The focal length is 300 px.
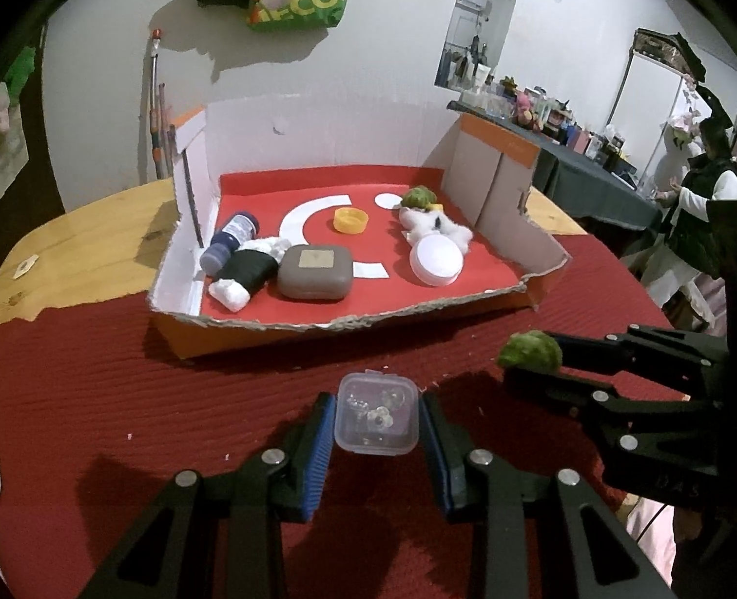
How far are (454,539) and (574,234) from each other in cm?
43.3

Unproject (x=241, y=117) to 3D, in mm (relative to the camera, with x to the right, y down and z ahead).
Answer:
(-121, -176, 229)

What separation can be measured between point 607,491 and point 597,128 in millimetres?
2077

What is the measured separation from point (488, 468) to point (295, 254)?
0.552 feet

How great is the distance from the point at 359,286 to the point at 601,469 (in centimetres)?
21.4

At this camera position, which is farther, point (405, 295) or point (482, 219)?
point (482, 219)

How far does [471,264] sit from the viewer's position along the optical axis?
0.784 feet

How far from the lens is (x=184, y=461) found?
0.373ft

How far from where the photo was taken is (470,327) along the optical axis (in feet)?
0.655

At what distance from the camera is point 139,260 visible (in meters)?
0.212

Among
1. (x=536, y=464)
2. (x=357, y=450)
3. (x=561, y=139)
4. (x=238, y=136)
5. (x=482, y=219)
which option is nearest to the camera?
(x=357, y=450)

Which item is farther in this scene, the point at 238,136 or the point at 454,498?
the point at 238,136

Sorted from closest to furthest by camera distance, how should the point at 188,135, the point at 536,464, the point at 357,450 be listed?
the point at 357,450, the point at 536,464, the point at 188,135

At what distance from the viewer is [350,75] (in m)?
0.947

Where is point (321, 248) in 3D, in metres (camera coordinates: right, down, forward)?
(-0.033, -0.036, 0.204)

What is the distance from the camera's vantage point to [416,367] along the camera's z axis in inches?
6.77

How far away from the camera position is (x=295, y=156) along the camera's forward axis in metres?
0.278

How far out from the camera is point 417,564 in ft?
0.312

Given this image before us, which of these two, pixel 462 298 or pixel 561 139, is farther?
pixel 561 139

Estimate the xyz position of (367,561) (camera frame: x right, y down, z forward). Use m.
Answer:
(-0.001, 0.116, 0.095)

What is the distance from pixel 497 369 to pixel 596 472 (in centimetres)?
10.5

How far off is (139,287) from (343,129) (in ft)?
0.795

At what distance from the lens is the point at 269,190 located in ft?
0.950
